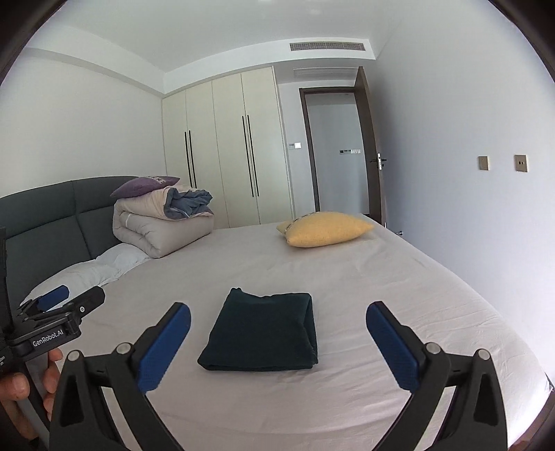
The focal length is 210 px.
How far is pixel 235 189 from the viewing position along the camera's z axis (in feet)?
8.733

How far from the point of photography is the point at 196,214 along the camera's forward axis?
1.527 metres

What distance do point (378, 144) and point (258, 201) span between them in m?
1.764

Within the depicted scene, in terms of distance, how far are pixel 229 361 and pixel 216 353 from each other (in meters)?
0.040

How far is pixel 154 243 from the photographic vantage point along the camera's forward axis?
1.207 metres

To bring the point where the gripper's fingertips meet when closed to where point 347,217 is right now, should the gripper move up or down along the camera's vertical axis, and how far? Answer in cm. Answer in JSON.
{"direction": "up", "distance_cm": 16.0}

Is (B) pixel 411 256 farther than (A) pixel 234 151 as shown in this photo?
No

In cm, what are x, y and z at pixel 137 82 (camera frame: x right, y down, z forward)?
(-173.6, -196.9, 165.8)

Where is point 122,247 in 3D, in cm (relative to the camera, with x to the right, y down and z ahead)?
(-108.4, 5.2, 121.4)

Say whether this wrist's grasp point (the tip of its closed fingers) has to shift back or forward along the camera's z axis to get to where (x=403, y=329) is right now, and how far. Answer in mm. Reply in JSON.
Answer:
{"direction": "back", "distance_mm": 50}

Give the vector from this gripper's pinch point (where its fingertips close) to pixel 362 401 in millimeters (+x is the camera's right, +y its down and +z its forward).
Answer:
(145, 237, 135)

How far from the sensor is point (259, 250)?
1.141 meters

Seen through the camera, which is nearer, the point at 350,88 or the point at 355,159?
the point at 350,88

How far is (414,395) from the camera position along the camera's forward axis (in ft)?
0.151

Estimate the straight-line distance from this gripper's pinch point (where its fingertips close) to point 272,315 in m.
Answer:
0.412

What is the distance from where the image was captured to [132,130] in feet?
6.126

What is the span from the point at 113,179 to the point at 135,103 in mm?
1284

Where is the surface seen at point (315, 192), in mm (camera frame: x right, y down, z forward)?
(604, -753, 3257)

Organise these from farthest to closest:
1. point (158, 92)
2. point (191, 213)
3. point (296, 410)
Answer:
point (158, 92) > point (191, 213) > point (296, 410)

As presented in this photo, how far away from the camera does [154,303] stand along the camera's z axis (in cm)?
69.1

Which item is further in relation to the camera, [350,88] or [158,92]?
[350,88]

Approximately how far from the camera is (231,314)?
53.5 centimetres

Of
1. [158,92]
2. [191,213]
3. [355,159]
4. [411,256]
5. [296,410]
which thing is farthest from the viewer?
[355,159]

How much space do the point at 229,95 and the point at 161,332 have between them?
3062 mm

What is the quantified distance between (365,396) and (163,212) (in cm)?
136.4

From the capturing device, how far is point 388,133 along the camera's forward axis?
2265 millimetres

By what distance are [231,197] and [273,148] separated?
83.6 centimetres
